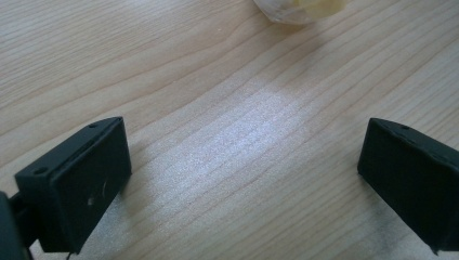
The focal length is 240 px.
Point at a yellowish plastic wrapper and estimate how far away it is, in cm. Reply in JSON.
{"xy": [296, 12], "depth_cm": 10.8}
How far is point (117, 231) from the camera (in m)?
0.086
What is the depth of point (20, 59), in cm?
11.4
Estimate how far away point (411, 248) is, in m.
0.085
